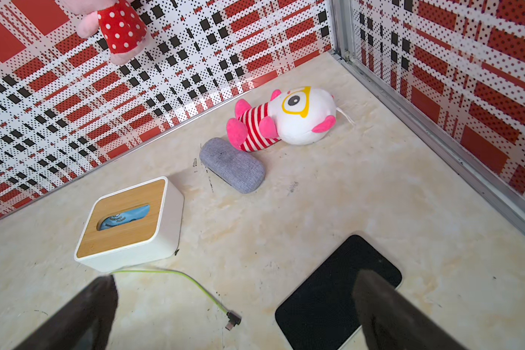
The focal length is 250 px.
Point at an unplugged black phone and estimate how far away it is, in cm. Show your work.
Location: (316, 316)
Edges: (291, 346), (381, 254)
Size in the image = √((381 - 291)² + (346 - 254)²) = 129 px
Physical size ≈ 14.6 cm
Distance from the camera = focal length · physical size / size in the image = 250 · 14.6 / 129 = 28.3 cm
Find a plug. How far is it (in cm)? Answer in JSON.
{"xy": [234, 319], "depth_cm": 32.9}
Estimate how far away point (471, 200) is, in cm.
30.6
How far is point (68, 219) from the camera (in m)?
0.618
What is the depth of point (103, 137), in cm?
70.4
